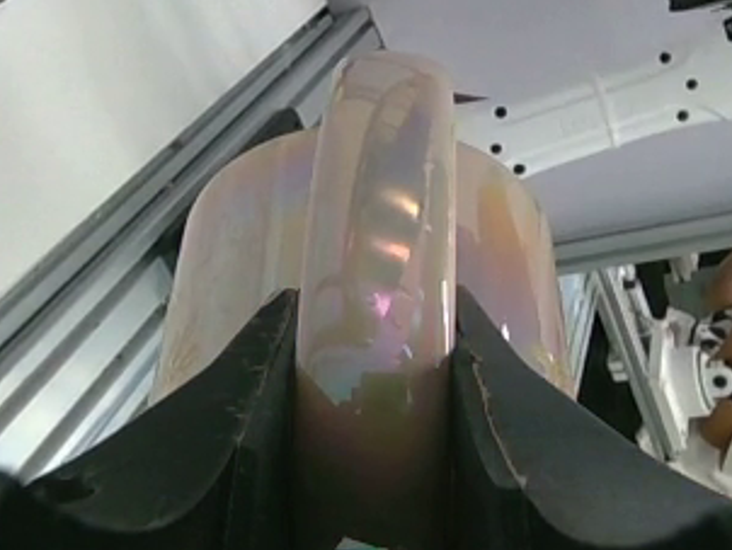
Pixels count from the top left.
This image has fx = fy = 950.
Tell me the distance from the viewpoint to pixel (x=219, y=529). (Unit: mm) Digits only. 75
distance from camera to pixel (x=701, y=199) in mm? Digits only. 918
Based on this photo, what's the distance between pixel (x=536, y=144) and pixel (x=507, y=447) in mm? Digits only. 486
In this picture, how far from the camera is pixel (x=512, y=354) in mm? Digits only. 112
Please determine how far apart pixel (x=219, y=529) and pixel (x=401, y=279) are. (Unit: mm) Digits only. 45
What depth would a depth sensor at the camera report for pixel (x=507, y=447) in mm? Digits only. 86
From where this photo was taken, how far away is pixel (x=536, y=144) in mm? Digits only. 555
Which one is more in the foreground, pixel (x=71, y=294) or pixel (x=401, y=279)? pixel (x=401, y=279)
